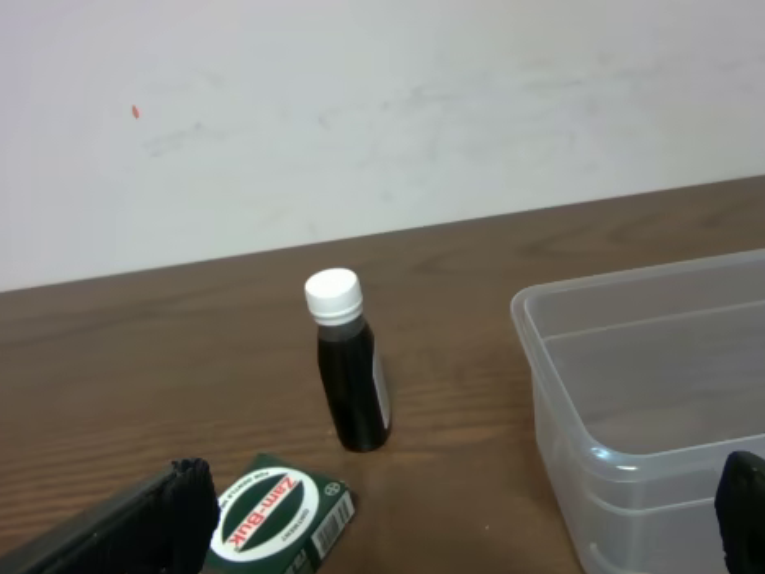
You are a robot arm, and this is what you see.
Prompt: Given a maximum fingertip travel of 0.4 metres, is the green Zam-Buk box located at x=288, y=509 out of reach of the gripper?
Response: no

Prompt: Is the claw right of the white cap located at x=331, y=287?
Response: yes

